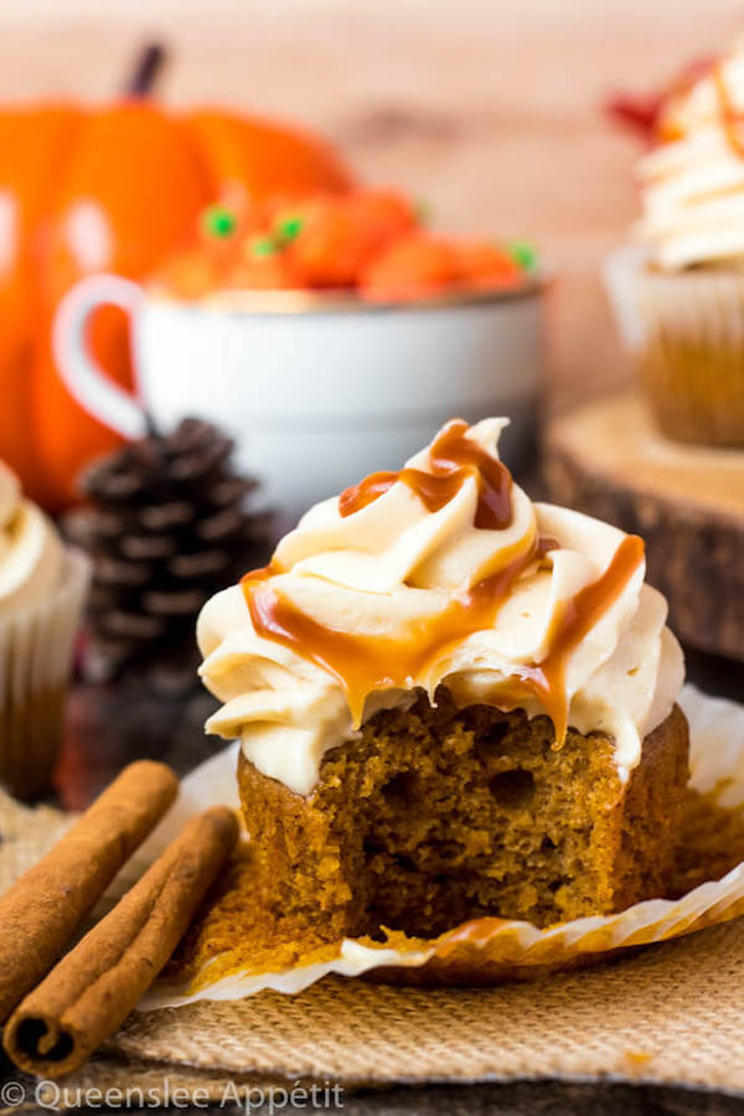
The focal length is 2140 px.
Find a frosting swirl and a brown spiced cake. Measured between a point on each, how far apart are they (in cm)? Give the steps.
Frosting swirl: at (439, 613), depth ≈ 29.9 cm
Brown spiced cake: at (451, 707), depth ≈ 30.4 cm
Difference in the image plane ≈ 1.4 cm
Depth difference = 30.4 − 29.9 = 0.5 cm
Total distance = √(difference in the image plane² + depth difference²) = √(1.4² + 0.5²) = 1.5 cm
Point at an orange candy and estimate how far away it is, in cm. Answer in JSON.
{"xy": [411, 269], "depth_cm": 49.1}
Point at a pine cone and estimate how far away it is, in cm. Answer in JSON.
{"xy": [164, 543], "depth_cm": 44.7}
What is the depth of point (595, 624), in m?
0.299
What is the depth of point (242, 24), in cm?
62.5
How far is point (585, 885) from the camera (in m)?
0.307
